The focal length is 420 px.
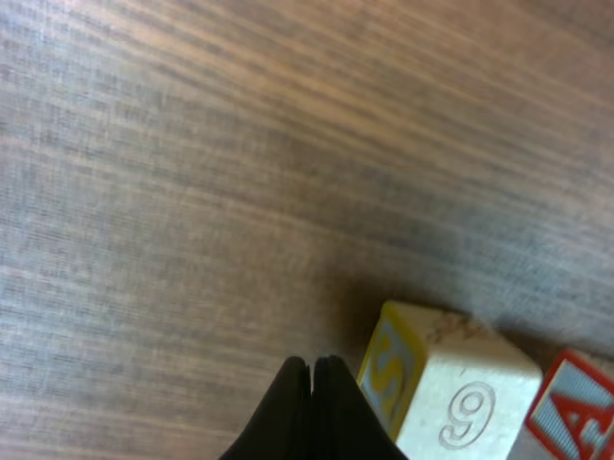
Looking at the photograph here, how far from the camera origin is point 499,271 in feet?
0.393

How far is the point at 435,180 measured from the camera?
110 mm

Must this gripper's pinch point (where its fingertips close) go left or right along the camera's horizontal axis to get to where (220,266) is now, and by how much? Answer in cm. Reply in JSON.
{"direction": "left", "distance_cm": 2.4}

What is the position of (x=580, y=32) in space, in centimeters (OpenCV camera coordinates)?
(7.2, -5.2, 10.6)

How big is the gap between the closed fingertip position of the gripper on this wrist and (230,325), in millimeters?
29

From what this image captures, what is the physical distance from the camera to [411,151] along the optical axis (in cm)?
10.8

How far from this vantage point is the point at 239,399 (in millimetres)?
118

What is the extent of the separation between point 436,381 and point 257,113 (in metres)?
0.074

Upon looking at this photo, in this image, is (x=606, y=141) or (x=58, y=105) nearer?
(x=58, y=105)

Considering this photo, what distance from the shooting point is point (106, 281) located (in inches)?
4.15

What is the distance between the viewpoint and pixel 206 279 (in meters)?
0.109

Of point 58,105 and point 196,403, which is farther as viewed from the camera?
point 196,403

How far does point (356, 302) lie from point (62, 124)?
0.085 meters

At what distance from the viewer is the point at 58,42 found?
0.300 ft

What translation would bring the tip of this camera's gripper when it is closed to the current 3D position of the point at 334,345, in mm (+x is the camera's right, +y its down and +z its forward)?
(6, -1, 23)

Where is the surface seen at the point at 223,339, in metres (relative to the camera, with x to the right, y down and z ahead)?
(-0.023, 0.030, 0.113)

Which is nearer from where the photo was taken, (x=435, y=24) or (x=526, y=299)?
(x=435, y=24)

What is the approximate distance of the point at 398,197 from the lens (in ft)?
0.361

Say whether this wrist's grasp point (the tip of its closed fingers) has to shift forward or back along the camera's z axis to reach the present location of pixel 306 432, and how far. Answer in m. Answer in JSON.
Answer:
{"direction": "back", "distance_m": 0.021}

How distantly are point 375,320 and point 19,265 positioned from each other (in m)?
0.092

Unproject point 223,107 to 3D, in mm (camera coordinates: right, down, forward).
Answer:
(-20, -29, 99)

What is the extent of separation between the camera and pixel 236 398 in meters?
0.118

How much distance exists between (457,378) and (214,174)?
7.3 centimetres

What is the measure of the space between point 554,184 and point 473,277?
3.5cm
